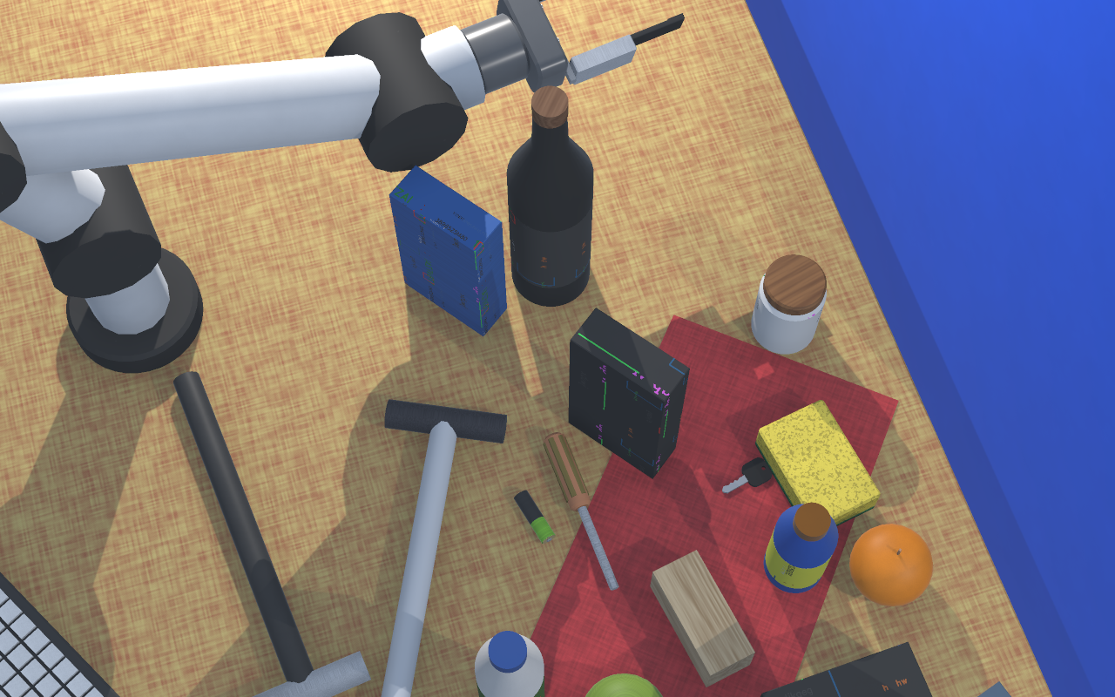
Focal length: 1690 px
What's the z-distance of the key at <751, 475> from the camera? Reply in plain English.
Somewhere near 1.55 m.
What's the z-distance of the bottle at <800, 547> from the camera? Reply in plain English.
Somewhere near 1.42 m.
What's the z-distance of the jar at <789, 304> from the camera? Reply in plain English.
Somewhere near 1.51 m.
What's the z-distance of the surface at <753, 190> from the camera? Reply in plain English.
Somewhere near 1.68 m.
